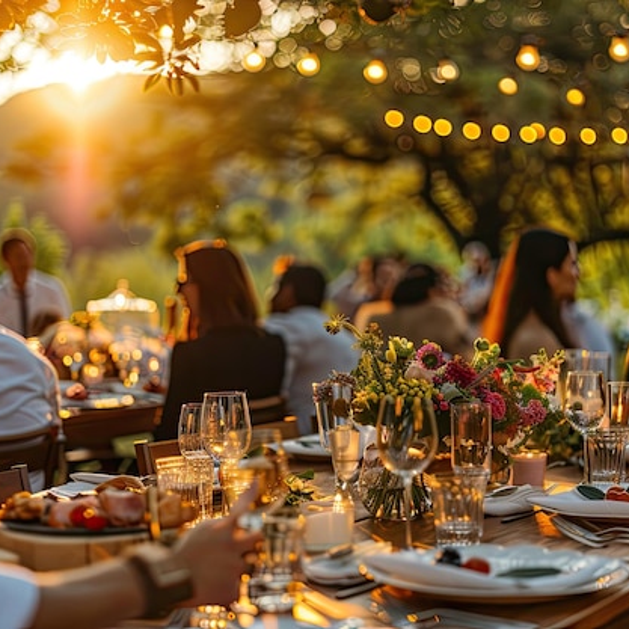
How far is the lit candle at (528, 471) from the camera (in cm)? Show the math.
Edges: (533, 450), (533, 487)
Actual span ≈ 8.8 cm
Span in the image = 487 − 450 = 37 px
Focal length ≈ 1250 px
Depth = focal length × actual span ÷ span in the image = 1250 × 8.8 ÷ 37 = 297.3 cm
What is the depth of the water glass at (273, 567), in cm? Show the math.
Edges: (287, 508), (268, 613)
Actual span ≈ 16.1 cm
Span in the image = √((287 − 268)² + (613 − 508)²) = 107 px
Depth = focal length × actual span ÷ span in the image = 1250 × 16.1 ÷ 107 = 188.1 cm
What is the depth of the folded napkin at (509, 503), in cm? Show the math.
Edges: (484, 496), (543, 493)
Actual span ≈ 12.5 cm
Span in the image = √((543 − 484)² + (496 − 493)²) = 59 px
Depth = focal length × actual span ÷ span in the image = 1250 × 12.5 ÷ 59 = 264.8 cm
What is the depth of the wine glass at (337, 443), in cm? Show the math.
Edges: (325, 380), (349, 504)
Actual span ≈ 26.5 cm
Span in the image = √((349 − 325)² + (504 − 380)²) = 126 px
Depth = focal length × actual span ÷ span in the image = 1250 × 26.5 ÷ 126 = 262.9 cm
